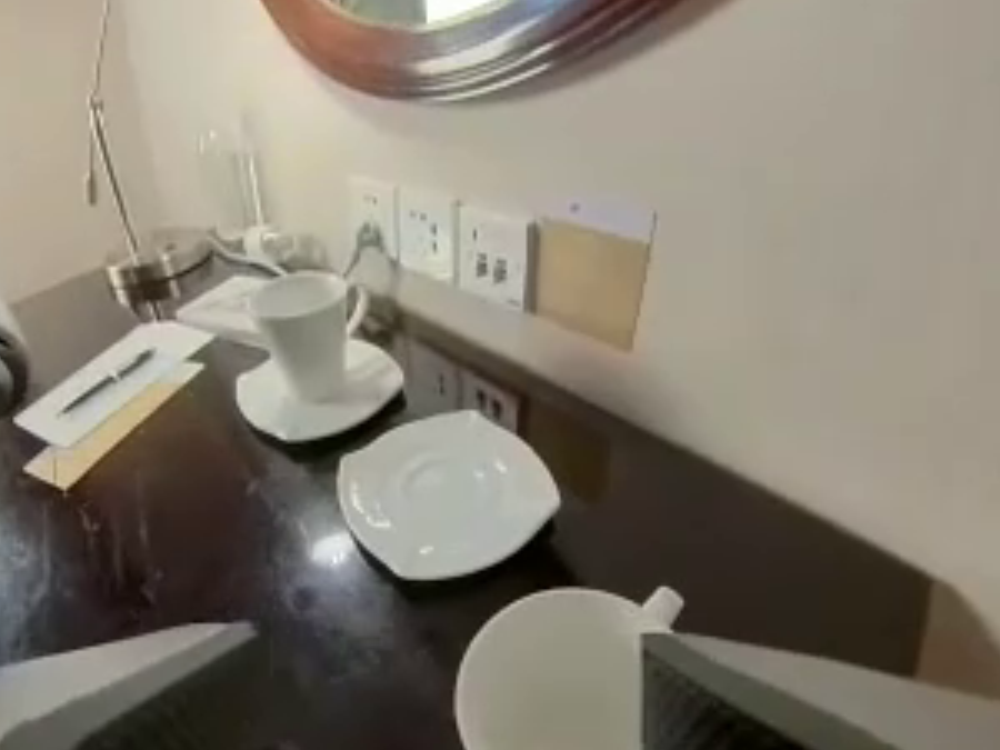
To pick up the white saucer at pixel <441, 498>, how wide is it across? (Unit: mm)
137 mm

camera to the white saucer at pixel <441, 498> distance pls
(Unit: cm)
34 cm

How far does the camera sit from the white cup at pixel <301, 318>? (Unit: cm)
37 cm

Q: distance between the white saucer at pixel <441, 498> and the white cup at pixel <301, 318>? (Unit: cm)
17 cm

